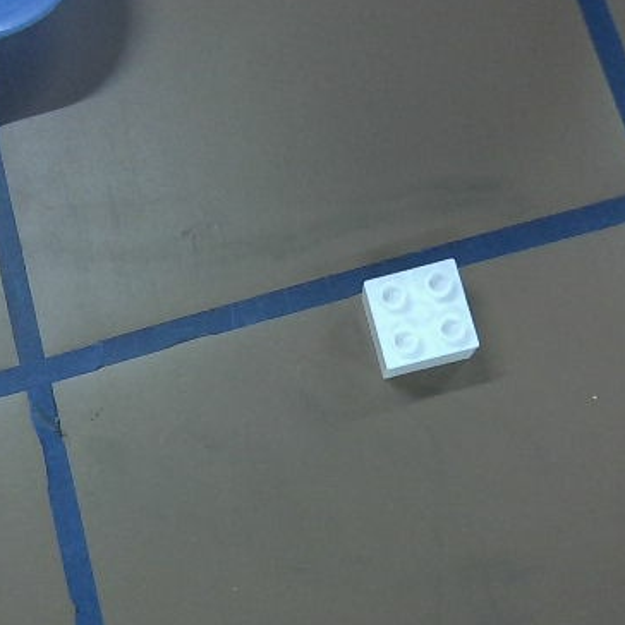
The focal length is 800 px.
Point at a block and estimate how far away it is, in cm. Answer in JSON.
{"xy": [418, 308], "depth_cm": 26.9}
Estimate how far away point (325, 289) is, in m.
0.293
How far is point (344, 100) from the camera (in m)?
0.304
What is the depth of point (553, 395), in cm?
28.0
